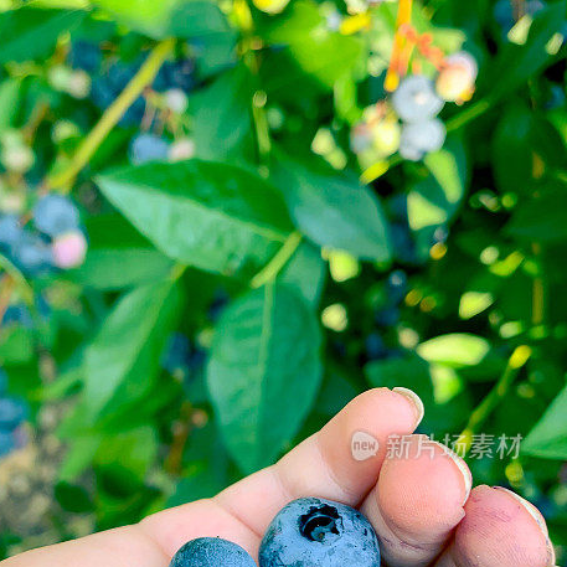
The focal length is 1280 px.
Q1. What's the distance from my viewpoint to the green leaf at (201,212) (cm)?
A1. 31 centimeters

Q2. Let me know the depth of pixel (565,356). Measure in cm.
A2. 32 centimeters

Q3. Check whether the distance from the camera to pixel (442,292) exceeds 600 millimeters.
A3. no

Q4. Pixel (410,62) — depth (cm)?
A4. 31 centimeters

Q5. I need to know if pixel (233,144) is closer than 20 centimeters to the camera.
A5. no

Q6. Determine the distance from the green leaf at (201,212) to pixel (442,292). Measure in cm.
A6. 9 centimeters

